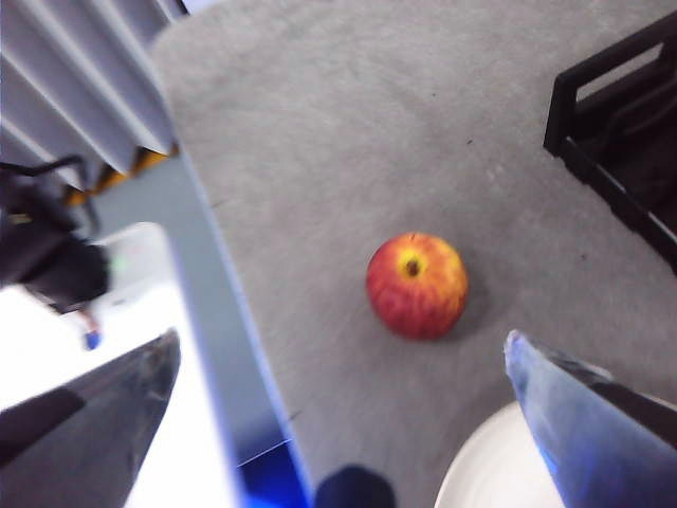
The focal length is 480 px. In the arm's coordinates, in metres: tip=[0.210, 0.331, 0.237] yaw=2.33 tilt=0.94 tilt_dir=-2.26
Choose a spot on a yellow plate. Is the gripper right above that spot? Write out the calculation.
Yellow plate: at (487, 470)
Where the gripper would land: (399, 466)
Error right in the image ≈ 0.055 m
Error up in the image ≈ -0.004 m
Image right, in the arm's axes = (cos(yaw), sin(yaw)) = (cos(2.33), sin(2.33)) = (-0.688, 0.725)
Image up, in the arm's axes = (-sin(yaw), cos(yaw)) = (-0.725, -0.688)
Move = error right × image right + error up × image up = 0.055 × (-0.688, 0.725) + (-0.004) × (-0.725, -0.688) = (-0.035, 0.043) m
Target = tip + move = (0.210, 0.331) + (-0.035, 0.043) = (0.175, 0.374) m
Distance to move = √((-0.035)² + 0.043²) = 0.055 m
Lined up (within 0.02 m)? 0.055 ≥ 0.02, so no
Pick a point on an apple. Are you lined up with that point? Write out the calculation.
Apple: at (418, 284)
Where the gripper would land: (399, 466)
Error right in the image ≈ 0.022 m
Error up in the image ≈ 0.099 m
Image right, in the arm's axes = (cos(yaw), sin(yaw)) = (cos(2.33), sin(2.33)) = (-0.688, 0.725)
Image up, in the arm's axes = (-sin(yaw), cos(yaw)) = (-0.725, -0.688)
Move = error right × image right + error up × image up = 0.022 × (-0.688, 0.725) + 0.099 × (-0.725, -0.688) = (-0.087, -0.052) m
Target = tip + move = (0.210, 0.331) + (-0.087, -0.052) = (0.123, 0.279) m
Distance to move = √((-0.087)² + (-0.052)²) = 0.101 m
Lined up (within 0.02 m)? 0.101 ≥ 0.02, so no
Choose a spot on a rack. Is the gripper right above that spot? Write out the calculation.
Rack: at (624, 159)
Where the gripper would land: (399, 466)
Error right in the image ≈ 0.190 m
Error up in the image ≈ 0.214 m
Image right, in the arm's axes = (cos(yaw), sin(yaw)) = (cos(2.33), sin(2.33)) = (-0.688, 0.725)
Image up, in the arm's axes = (-sin(yaw), cos(yaw)) = (-0.725, -0.688)
Move = error right × image right + error up × image up = 0.190 × (-0.688, 0.725) + 0.214 × (-0.725, -0.688) = (-0.286, -0.009) m
Target = tip + move = (0.210, 0.331) + (-0.286, -0.009) = (-0.076, 0.322) m
Distance to move = √((-0.286)² + (-0.009)²) = 0.286 m
Lined up (within 0.02 m)? 0.286 ≥ 0.02, so no
